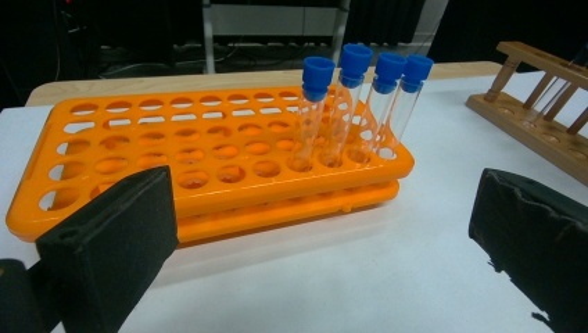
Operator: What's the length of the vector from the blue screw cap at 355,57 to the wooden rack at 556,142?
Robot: roughly 317 mm
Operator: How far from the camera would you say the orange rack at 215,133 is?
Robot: roughly 223 mm
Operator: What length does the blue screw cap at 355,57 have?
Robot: roughly 23 mm
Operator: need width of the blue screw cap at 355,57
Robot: roughly 15 mm
